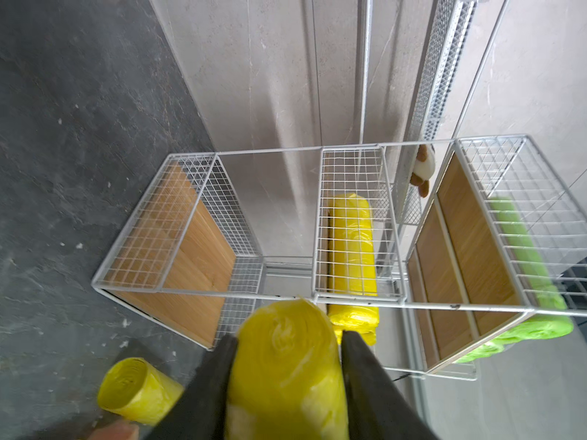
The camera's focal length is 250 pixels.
Q: Need the left-right offset of the yellow roll at column 138, row 393 wrt the fingertips.
A: Left 16.4 centimeters
Q: Give the along-axis distance from the fingertip plane to the yellow roll at column 138, row 393.
A: 9.2 centimeters
